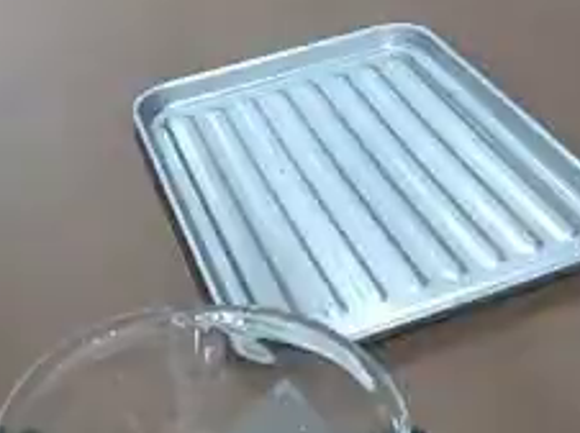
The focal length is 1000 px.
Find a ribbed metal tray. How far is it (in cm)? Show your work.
Position in the image: (355, 183)
Opposite edges: (187, 238), (535, 122)
Apparent size = √((535 − 187)² + (238 − 122)²) = 367 px
Actual size ≈ 19.5 cm
Depth = focal length × actual size ÷ apparent size = 1000 × 19.5 ÷ 367 = 53.1 cm
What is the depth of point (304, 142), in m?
0.564
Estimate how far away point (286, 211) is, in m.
0.510
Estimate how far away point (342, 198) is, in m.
0.514
